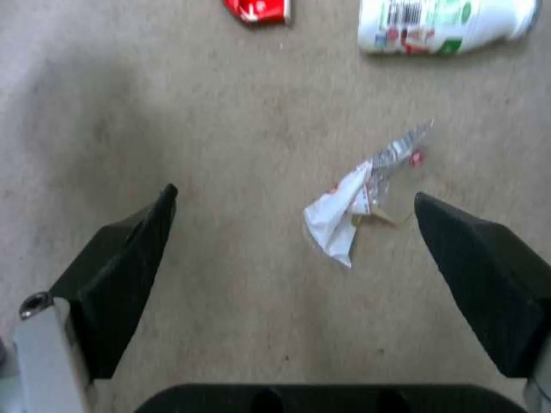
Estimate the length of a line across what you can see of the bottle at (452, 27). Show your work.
Real span ≈ 13.8 cm
Opposite edges: (359, 27), (531, 27)
Span in pixels = 531 - 359 = 172 px
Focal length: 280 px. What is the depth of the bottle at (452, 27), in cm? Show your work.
Distance = focal length × real span / span in pixels = 280 × 13.8 / 172 = 22.5 cm
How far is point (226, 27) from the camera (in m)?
0.305
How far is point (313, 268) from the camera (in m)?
0.233
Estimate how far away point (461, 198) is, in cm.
22.4
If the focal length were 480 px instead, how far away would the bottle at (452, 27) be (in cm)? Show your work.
Distance = focal length × real span / span in pixels = 480 × 13.8 / 172 = 38.5 cm
